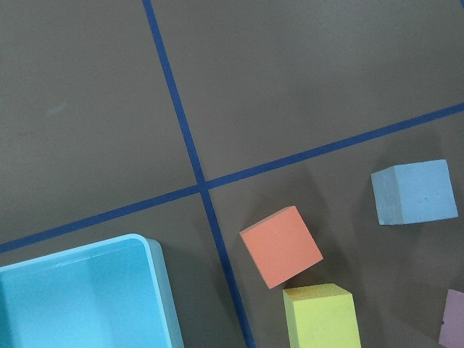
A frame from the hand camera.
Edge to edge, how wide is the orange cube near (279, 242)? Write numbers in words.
Six centimetres
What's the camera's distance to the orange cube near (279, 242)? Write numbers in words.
Thirty-four centimetres
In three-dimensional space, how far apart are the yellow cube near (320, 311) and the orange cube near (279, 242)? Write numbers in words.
Eight centimetres
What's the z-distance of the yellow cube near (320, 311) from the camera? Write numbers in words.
Thirty-three centimetres
